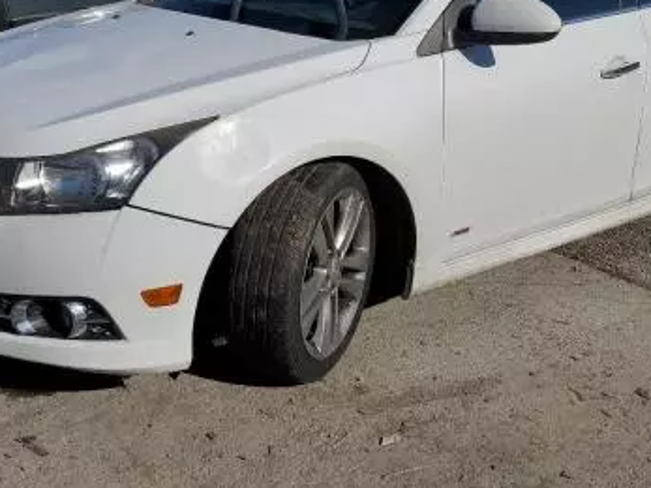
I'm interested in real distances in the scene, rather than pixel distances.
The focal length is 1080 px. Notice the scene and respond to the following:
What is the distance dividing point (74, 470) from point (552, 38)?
2.14 meters

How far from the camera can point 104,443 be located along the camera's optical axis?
126 inches

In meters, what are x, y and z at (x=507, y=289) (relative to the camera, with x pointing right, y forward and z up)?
(0.75, 4.46, -0.19)

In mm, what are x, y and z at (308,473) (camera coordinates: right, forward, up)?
(-48, 3095, -647)

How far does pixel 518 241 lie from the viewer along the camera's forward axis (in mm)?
4045

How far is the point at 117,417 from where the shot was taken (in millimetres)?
3347

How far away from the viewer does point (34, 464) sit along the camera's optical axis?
3.09 m

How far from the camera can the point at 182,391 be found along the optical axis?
11.5ft

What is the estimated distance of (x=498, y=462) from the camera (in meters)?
3.19

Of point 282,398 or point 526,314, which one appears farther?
point 526,314

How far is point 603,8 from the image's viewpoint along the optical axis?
4.23 m

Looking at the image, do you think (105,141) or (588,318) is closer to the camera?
(105,141)

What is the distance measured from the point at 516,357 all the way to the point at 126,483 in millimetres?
1510

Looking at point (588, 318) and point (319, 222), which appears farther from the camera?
point (588, 318)

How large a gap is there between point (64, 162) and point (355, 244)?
103 cm

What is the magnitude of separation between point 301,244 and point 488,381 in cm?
89

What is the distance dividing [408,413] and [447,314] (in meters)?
0.83

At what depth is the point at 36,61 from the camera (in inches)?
145

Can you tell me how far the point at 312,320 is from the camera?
3.49 m

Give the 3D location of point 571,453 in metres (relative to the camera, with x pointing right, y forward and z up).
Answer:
(0.73, 3.25, -0.62)

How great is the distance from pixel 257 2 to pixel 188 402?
160 centimetres
